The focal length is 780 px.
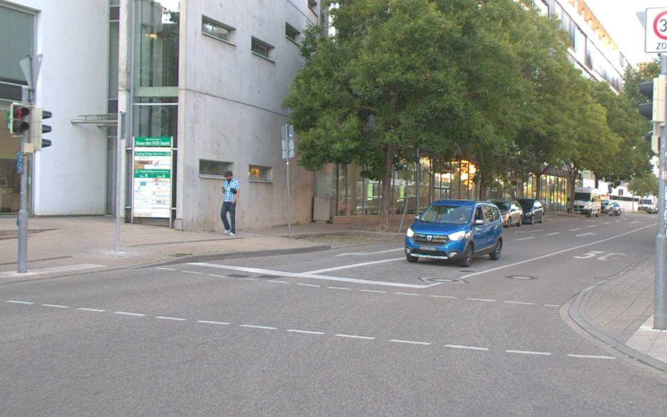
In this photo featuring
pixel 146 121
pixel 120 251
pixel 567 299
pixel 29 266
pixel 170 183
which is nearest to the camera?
pixel 567 299

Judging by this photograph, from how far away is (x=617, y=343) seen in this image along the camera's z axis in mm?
9383

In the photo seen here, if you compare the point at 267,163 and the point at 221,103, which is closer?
the point at 221,103

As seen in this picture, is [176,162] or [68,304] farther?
[176,162]

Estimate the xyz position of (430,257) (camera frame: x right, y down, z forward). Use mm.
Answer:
(2517, 1215, 20419)

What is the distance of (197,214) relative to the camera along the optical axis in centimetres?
2470

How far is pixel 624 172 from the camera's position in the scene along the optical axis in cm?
6564

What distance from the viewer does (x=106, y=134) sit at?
28358 mm

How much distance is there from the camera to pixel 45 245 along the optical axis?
1971 cm

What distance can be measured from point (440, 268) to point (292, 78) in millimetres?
13632

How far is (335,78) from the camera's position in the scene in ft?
93.2

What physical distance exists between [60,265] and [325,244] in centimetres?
1097

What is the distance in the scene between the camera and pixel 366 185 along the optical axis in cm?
3865

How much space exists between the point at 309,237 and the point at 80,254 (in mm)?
10332

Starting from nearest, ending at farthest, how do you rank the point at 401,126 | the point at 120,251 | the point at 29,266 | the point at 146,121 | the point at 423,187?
the point at 29,266 → the point at 120,251 → the point at 146,121 → the point at 401,126 → the point at 423,187

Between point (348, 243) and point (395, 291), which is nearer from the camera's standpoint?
point (395, 291)

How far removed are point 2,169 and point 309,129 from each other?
10924 millimetres

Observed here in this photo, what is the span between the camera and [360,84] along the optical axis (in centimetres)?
2624

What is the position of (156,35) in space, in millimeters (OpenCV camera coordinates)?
(-5987, -5594, 26967)

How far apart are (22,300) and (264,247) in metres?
10.9

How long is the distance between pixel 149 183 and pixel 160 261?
7055 mm

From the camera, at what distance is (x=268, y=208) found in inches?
1152

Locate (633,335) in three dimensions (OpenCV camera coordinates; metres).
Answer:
(3.89, 1.56, 10.00)
